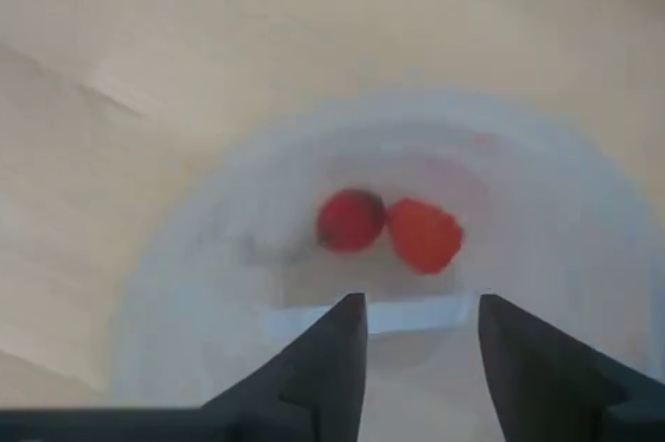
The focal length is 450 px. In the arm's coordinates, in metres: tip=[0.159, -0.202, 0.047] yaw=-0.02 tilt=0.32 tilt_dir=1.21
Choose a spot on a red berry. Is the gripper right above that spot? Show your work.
Red berry: pixel (349, 221)
Going straight down, the gripper lands at: (392, 291)
Gap right in the image ≈ -0.015 m
Gap up in the image ≈ 0.025 m
Image right, in the arm's axes = (cos(yaw), sin(yaw)) = (cos(-0.02), sin(-0.02)) = (1.000, -0.020)
Image up, in the arm's axes = (-sin(yaw), cos(yaw)) = (0.020, 1.000)
Move = gap right × image right + gap up × image up = -0.015 × (1.000, -0.020) + 0.025 × (0.020, 1.000) = (-0.014, 0.025) m
Goal = tip + move = (0.159, -0.202) + (-0.014, 0.025) = (0.145, -0.177) m
Length of the move = √((-0.014)² + 0.025²) = 0.029 m
Lined up (within 0.02 m)? 0.029 ≥ 0.02, so no
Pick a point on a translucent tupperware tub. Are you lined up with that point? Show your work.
Translucent tupperware tub: pixel (235, 280)
Going straight down, the gripper lands at: (392, 291)
Gap right in the image ≈ -0.055 m
Gap up in the image ≈ 0.005 m
Image right, in the arm's axes = (cos(yaw), sin(yaw)) = (cos(-0.02), sin(-0.02)) = (1.000, -0.020)
Image up, in the arm's axes = (-sin(yaw), cos(yaw)) = (0.020, 1.000)
Move = gap right × image right + gap up × image up = -0.055 × (1.000, -0.020) + 0.005 × (0.020, 1.000) = (-0.055, 0.006) m
Goal = tip + move = (0.159, -0.202) + (-0.055, 0.006) = (0.104, -0.196) m
Length of the move = √((-0.055)² + 0.006²) = 0.055 m
Lined up (within 0.02 m)? 0.055 ≥ 0.02, so no
